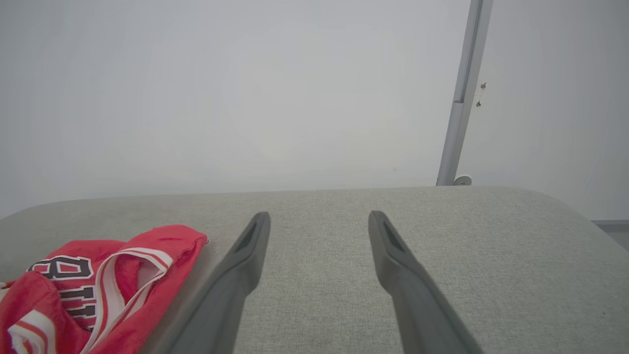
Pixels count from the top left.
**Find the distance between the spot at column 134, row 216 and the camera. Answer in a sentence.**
The camera is 15.7 inches from the spot at column 134, row 216.

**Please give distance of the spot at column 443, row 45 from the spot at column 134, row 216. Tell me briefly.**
Looks like 24.5 inches.

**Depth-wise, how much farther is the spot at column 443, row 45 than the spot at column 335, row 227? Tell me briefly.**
by 4.6 inches

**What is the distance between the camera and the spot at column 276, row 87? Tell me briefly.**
Approximately 19.8 inches.

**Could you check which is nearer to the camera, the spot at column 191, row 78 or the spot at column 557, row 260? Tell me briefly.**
Going with the spot at column 557, row 260.

